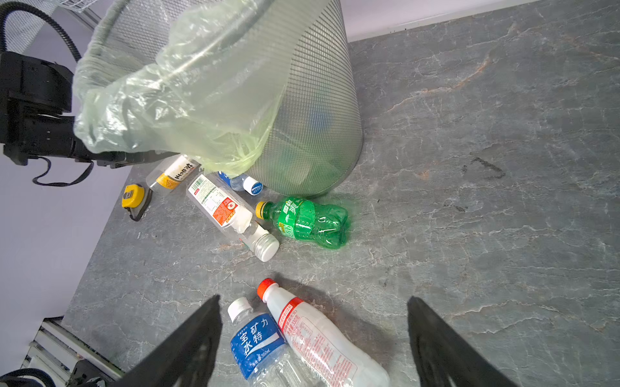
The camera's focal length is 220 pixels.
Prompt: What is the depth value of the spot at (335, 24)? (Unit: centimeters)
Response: It's roughly 20.1 centimeters from the lens.

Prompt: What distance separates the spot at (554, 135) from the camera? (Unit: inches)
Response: Close to 11.4 inches.

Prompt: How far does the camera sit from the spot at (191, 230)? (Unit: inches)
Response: It's about 18.7 inches away.

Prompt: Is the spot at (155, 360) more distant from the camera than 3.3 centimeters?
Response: yes

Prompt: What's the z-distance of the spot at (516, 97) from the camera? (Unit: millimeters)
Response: It's 324 millimeters away.

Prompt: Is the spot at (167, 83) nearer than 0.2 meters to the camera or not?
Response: yes

